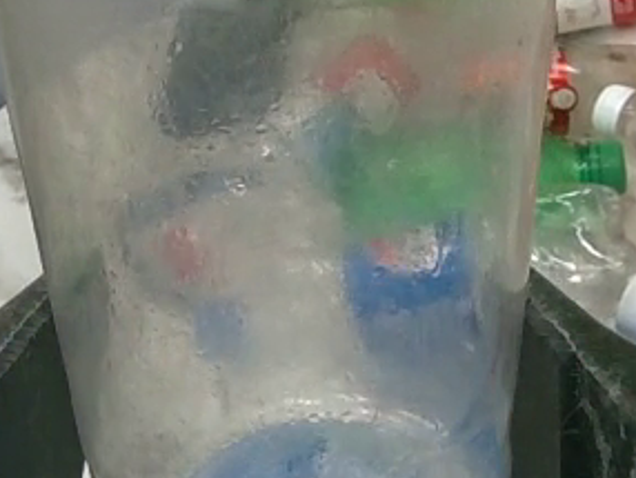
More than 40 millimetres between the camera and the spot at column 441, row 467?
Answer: yes
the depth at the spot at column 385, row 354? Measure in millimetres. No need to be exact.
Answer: 99
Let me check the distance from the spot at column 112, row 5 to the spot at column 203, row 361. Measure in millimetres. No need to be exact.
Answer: 40
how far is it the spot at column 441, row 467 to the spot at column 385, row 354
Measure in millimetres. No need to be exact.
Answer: 19
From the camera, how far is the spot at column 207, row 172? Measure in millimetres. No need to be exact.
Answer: 87
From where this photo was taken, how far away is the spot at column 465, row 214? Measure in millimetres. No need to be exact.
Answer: 95
